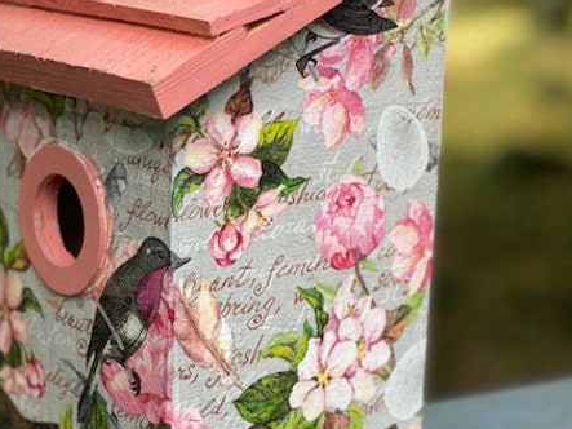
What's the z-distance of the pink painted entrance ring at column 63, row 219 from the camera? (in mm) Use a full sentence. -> The pink painted entrance ring at column 63, row 219 lies at roughly 923 millimeters from the camera.
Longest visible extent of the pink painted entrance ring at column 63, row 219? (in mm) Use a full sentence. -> The true length of the pink painted entrance ring at column 63, row 219, not its pixel size, is 60 millimeters.
